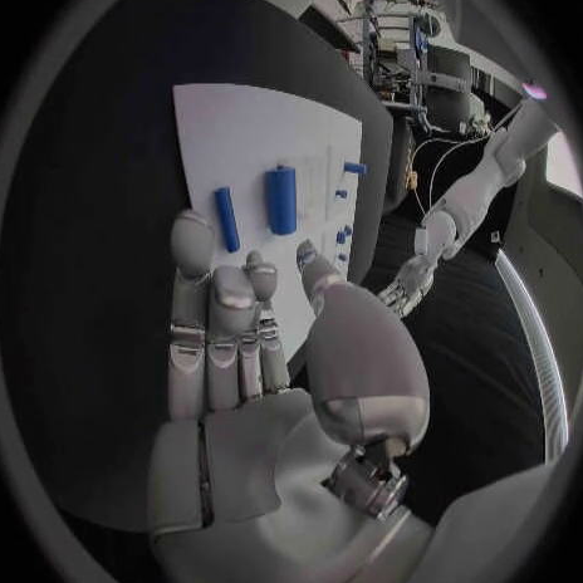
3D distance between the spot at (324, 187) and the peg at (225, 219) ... 18.8 cm
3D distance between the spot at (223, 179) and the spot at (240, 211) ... 3.4 cm
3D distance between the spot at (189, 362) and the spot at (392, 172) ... 164.7 cm
